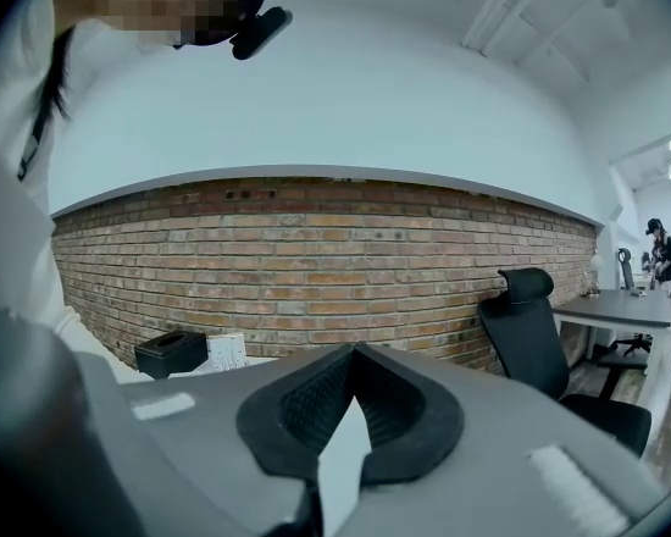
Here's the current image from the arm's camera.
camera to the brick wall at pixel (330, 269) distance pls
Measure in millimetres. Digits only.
750
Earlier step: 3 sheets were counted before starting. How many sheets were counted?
3 sheets
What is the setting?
It is an indoor office-like room with desks and a high ceiling.
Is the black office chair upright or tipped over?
Upright
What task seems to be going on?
Someone seems to be using a gripper to handle a thin white item over a table.
